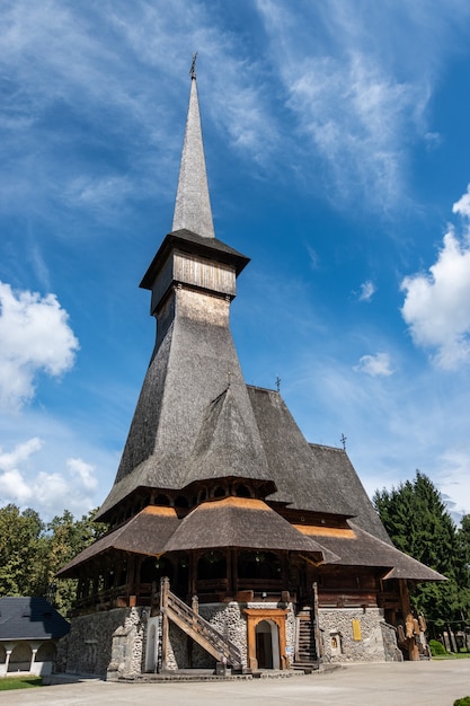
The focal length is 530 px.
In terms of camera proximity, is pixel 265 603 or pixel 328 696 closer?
pixel 328 696

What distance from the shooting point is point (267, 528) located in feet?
67.8

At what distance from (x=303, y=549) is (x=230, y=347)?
14.9 metres

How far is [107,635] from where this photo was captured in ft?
72.2

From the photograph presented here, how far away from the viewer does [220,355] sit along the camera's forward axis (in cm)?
3164

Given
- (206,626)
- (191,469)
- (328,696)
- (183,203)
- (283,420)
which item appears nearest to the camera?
(328,696)

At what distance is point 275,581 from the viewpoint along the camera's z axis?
2073cm

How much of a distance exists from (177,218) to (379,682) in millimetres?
31508

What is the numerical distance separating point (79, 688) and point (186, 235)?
25.9m

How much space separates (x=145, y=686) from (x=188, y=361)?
17.3 meters

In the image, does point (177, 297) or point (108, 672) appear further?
point (177, 297)

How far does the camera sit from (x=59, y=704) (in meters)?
12.0

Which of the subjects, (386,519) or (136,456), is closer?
(136,456)

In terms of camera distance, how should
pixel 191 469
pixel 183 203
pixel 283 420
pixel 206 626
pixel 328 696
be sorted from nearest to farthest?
pixel 328 696, pixel 206 626, pixel 191 469, pixel 283 420, pixel 183 203

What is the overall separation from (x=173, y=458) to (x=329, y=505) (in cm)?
854

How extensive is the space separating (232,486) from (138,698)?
1081 centimetres

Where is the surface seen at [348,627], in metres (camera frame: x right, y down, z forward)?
(5.25, 12.66, 24.34)

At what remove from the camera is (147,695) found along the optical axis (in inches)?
509

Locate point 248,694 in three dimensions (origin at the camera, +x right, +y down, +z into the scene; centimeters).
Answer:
(32, 795, 1231)

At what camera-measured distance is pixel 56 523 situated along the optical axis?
5150 centimetres

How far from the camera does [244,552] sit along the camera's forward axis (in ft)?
73.8

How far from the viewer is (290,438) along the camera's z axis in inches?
1195

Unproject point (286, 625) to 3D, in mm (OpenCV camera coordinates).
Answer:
(1942, 10194, 19766)
